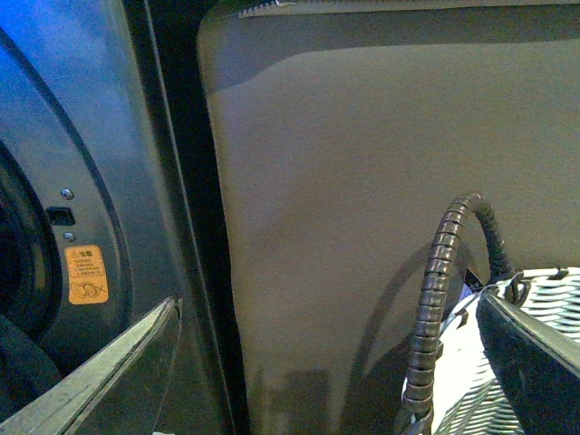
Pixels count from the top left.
Q1. Locate the woven basket and estimate the distance from the camera (cm).
A1. <556, 287>, 26.0 cm

